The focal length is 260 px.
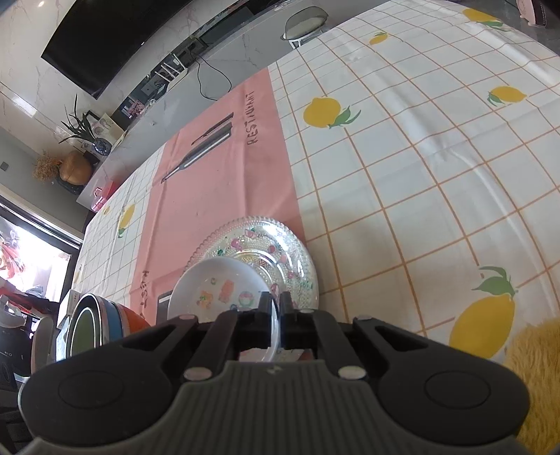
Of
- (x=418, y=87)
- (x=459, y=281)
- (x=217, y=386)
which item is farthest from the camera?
(x=418, y=87)

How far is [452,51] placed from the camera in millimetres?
206

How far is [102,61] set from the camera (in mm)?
1203

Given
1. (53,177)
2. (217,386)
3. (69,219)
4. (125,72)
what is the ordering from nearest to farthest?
(217,386)
(125,72)
(53,177)
(69,219)

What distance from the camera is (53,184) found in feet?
6.226

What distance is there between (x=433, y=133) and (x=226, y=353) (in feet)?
0.748

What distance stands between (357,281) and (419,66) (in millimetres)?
260

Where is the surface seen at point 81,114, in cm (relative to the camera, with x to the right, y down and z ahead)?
(-160.0, -99.4, 154.8)

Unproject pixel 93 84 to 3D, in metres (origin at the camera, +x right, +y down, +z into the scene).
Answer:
(-1.325, -1.103, 1.324)

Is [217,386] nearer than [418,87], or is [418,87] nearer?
[217,386]

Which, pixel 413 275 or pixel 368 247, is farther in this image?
pixel 368 247

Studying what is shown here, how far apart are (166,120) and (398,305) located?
1.890 meters

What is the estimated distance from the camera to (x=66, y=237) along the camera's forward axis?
2.078 metres

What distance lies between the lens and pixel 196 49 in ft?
4.576

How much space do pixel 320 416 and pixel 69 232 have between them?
2918mm

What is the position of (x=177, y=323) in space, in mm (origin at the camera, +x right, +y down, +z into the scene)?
(-34, 31, 83)

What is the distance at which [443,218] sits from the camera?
156mm

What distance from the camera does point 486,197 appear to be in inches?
5.57

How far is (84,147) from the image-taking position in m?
1.816

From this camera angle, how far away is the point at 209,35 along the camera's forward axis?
1.343 metres

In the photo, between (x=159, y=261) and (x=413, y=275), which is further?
(x=159, y=261)

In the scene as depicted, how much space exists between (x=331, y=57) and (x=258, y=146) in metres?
0.195

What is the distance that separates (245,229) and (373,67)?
0.854ft
